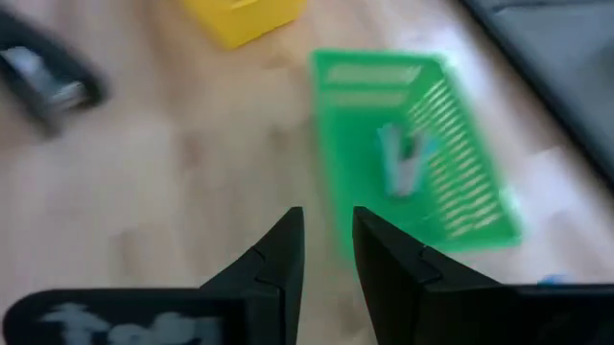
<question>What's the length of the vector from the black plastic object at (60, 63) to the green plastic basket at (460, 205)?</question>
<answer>Close to 11.9 in.</answer>
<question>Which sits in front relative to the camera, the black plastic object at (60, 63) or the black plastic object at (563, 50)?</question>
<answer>Closer: the black plastic object at (60, 63)</answer>
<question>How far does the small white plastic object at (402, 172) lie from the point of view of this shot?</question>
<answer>Roughly 10.0 in.</answer>
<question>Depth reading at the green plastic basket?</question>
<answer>The green plastic basket sits about 9.1 in away.</answer>
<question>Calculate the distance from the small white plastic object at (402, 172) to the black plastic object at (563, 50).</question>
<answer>I'd say 12.7 in.</answer>
